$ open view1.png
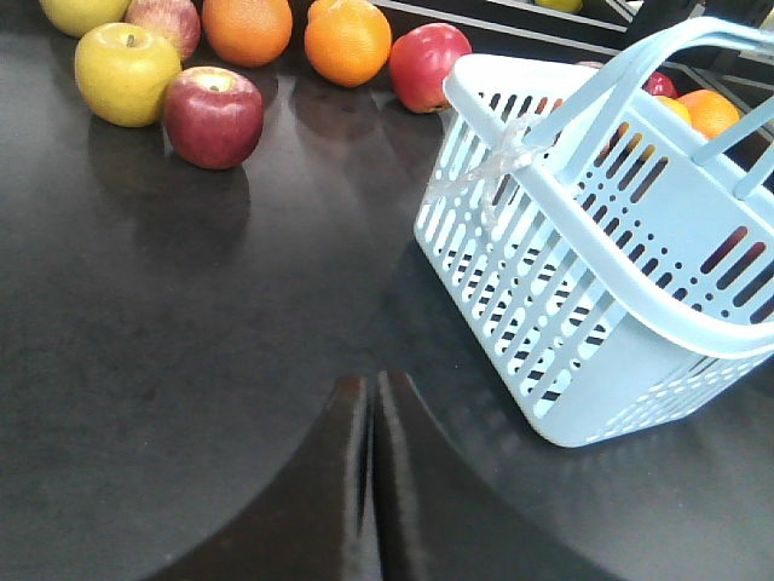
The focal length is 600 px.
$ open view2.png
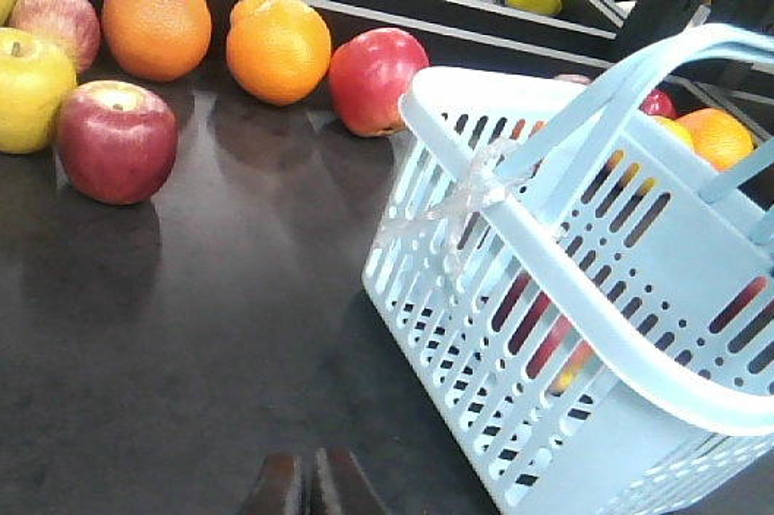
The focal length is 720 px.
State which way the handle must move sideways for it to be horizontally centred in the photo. left
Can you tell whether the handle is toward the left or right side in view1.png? right
